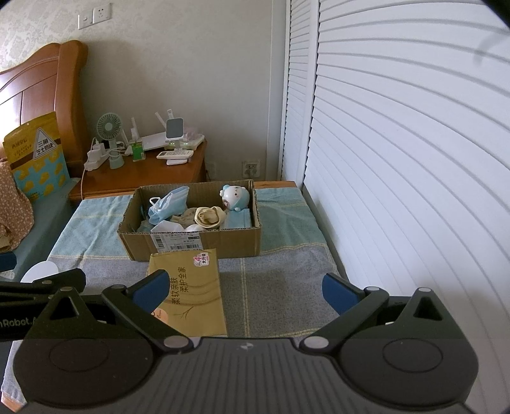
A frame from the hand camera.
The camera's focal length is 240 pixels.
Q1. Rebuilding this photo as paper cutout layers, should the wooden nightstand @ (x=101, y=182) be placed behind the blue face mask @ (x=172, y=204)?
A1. Yes

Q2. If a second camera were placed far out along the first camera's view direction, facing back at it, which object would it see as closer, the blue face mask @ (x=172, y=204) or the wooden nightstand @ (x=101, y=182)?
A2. The wooden nightstand

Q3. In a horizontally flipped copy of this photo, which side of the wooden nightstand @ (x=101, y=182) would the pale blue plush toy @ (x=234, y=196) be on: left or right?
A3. Left

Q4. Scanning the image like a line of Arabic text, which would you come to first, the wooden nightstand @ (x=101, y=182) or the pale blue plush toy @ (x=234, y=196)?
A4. The pale blue plush toy

